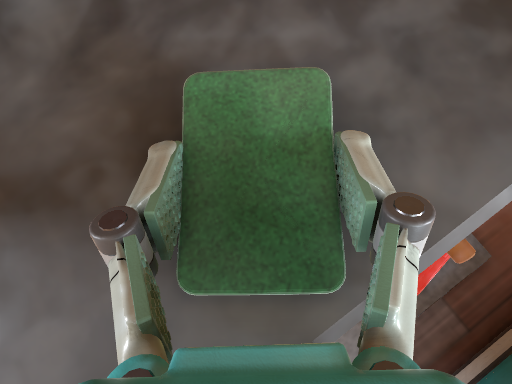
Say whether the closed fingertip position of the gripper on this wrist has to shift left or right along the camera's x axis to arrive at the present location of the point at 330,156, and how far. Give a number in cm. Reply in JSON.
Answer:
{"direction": "right", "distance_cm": 2.8}

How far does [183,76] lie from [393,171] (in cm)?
12.4

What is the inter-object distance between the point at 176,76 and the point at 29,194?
0.329 ft

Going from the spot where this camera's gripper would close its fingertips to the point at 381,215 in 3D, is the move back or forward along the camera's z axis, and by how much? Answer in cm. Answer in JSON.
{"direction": "back", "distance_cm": 3.6}

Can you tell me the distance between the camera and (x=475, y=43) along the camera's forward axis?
182 mm

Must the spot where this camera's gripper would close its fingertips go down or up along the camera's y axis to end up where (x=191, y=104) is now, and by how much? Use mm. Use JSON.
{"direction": "up", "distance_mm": 31}

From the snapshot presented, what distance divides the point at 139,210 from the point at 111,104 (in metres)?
0.102

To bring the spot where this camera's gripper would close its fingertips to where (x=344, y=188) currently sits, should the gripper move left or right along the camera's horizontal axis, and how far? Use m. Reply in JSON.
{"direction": "right", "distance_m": 0.032}

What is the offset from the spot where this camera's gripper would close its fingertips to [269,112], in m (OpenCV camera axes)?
(0.004, -0.026, 0.004)

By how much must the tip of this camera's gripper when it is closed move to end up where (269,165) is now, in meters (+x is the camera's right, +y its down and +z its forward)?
(0.004, -0.004, -0.002)

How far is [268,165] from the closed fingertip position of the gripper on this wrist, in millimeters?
5

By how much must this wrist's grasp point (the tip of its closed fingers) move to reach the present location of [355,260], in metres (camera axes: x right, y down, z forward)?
(0.046, 0.040, 0.023)

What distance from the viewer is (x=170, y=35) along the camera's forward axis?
19.3cm

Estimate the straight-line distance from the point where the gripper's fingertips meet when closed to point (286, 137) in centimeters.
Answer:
1.9

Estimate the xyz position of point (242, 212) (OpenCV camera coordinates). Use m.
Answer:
(-0.005, 0.008, 0.131)

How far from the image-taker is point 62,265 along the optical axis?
0.165 meters

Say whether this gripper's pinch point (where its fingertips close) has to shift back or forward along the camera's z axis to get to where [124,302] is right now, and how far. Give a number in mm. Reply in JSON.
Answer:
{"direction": "back", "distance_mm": 56}

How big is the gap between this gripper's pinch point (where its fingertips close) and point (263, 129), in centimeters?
1.9

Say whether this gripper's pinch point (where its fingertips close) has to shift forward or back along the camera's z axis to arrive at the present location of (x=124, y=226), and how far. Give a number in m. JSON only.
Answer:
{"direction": "back", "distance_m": 0.037}

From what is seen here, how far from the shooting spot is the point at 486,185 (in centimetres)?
16.4
